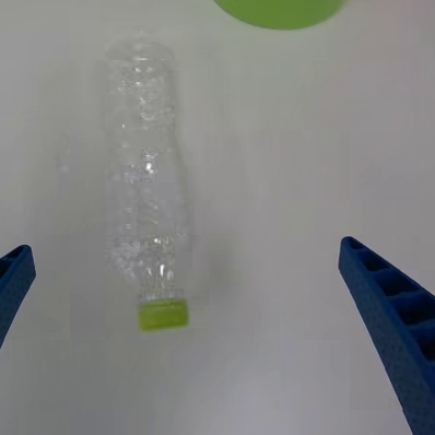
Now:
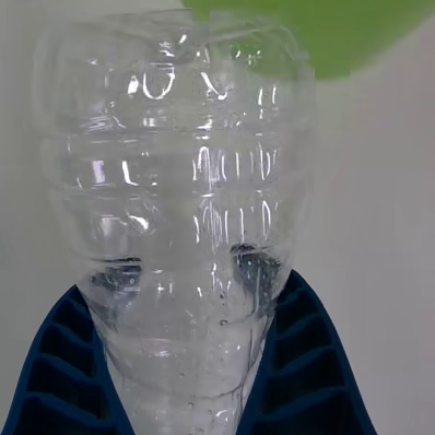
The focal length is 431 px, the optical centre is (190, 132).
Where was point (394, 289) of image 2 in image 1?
[331, 136]
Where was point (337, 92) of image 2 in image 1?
[292, 35]
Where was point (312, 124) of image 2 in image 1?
[277, 53]
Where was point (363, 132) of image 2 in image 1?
[310, 56]
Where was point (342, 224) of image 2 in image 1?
[297, 103]
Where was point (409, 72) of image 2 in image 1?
[340, 23]
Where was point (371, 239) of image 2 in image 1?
[315, 110]
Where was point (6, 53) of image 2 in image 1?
[93, 25]
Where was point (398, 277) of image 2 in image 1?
[333, 129]
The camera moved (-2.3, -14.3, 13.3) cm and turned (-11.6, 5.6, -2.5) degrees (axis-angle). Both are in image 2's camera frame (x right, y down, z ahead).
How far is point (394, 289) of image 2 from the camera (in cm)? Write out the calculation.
In image 1: (331, 136)
Lens distortion: small
With the camera's turn undone = (331, 136) rotated by (11.6, -5.6, 2.5) degrees = (289, 54)
Disparity in y = 54 - 289 = -235 px
Pixels from centre = 54 - 132 = -78 px
Depth = (focal length · move down - pixels from centre · move ahead) / disparity = (431 · (-14.3) - (-78) · 13.3) / (-235) = (-6163.3 - (-1037.4)) / (-235) = -5125.9 / (-235) = 21.8 cm
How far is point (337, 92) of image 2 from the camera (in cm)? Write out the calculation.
In image 1: (292, 35)
Lens distortion: small
With the camera's turn undone = (292, 35) rotated by (11.6, -5.6, 2.5) degrees = (260, -56)
Disparity in y = -56 - 92 = -148 px
Pixels from centre = -56 - 132 = -188 px
Depth = (focal length · move down - pixels from centre · move ahead) / disparity = (431 · (-14.3) - (-188) · 13.3) / (-148) = (-6163.3 - (-2500.4)) / (-148) = -3662.9 / (-148) = 24.7 cm
